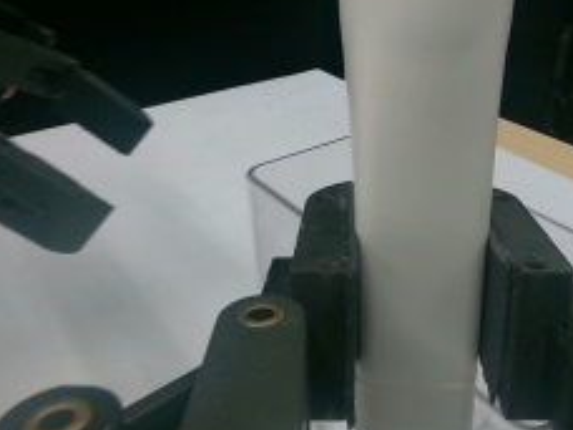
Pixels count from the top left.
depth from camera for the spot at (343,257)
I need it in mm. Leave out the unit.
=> 81
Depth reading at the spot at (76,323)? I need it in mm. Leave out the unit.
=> 288
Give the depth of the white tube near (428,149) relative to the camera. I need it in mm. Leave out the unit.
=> 78
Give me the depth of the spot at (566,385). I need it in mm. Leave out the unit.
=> 68
